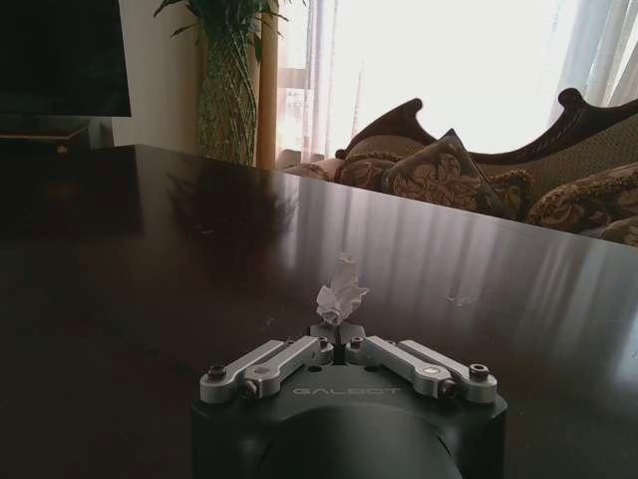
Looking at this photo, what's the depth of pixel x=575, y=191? approximately 3.9 ft
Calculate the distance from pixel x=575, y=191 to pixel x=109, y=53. approximately 7.1 ft
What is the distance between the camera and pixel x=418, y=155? approximately 4.5 ft
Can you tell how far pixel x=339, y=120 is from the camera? approximately 8.0 ft
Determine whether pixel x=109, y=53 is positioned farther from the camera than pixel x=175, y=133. no
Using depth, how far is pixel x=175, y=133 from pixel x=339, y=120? approximately 3.7 ft
